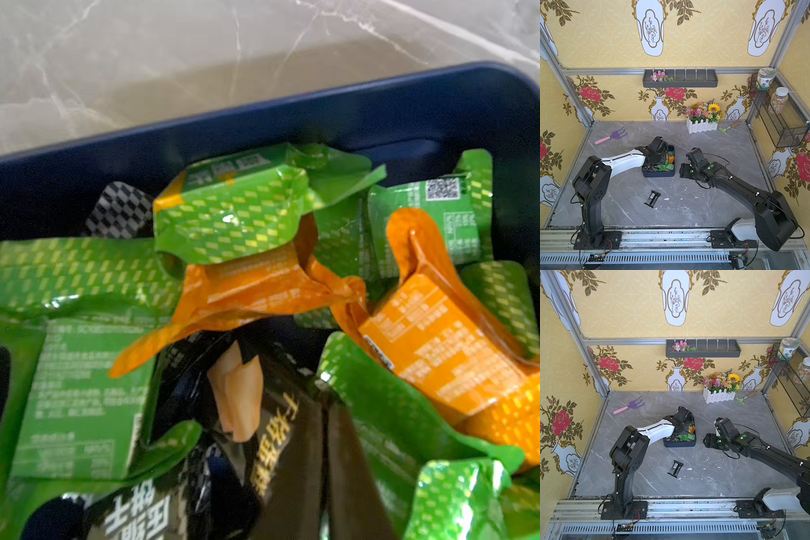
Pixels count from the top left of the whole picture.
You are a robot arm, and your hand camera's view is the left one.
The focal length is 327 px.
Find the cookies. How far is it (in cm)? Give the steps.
Position in the image: (244, 209)
Opposite edges: (257, 148), (278, 247)
Apparent size = sqrt((278 - 257)^2 + (247 - 148)^2) = 101 px
Physical size: about 3.3 cm
Distance = focal length * physical size / apparent size = 327 * 3.3 / 101 = 10.7 cm
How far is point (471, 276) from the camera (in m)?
0.123
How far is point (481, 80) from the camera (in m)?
0.103
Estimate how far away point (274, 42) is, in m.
0.159
